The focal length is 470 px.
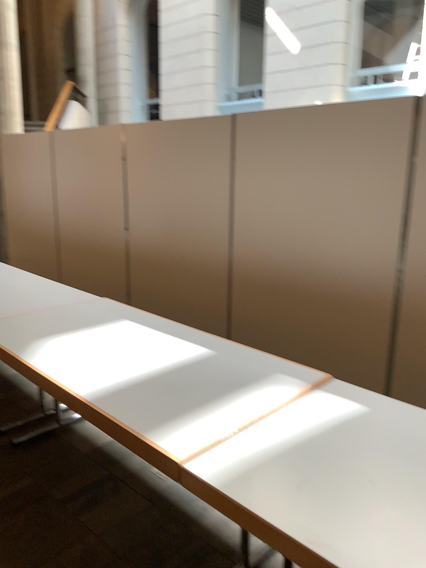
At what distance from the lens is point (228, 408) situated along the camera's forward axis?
5.49 feet

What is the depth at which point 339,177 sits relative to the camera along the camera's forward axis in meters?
2.75

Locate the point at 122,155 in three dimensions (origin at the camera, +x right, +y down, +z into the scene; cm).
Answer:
(-79, -107, 413)

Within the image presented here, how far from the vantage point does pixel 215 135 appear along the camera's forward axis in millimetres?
3373

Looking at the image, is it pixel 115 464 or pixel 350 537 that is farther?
pixel 115 464

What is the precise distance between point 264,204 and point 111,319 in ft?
4.18

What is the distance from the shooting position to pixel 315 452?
142 cm

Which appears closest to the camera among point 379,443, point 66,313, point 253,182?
point 379,443

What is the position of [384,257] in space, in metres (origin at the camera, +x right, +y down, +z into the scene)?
(0.96, -0.11, 2.64)

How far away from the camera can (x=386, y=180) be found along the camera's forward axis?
8.40 ft

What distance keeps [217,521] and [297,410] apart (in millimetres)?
812

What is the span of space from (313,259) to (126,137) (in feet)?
6.73

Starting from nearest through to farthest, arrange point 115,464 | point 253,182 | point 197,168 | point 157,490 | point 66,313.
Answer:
1. point 157,490
2. point 115,464
3. point 66,313
4. point 253,182
5. point 197,168

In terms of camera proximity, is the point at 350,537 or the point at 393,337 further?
the point at 393,337

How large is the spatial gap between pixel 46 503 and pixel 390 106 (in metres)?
2.63

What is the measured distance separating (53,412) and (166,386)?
5.08 ft

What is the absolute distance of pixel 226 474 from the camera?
1.32 m

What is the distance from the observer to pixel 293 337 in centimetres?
315

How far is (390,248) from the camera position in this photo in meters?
2.60

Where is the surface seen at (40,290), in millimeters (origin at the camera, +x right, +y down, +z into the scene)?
(-1181, 89, 3238)

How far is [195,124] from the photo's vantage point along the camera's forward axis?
3502mm

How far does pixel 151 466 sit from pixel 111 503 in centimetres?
92

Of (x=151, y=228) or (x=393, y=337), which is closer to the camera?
(x=393, y=337)
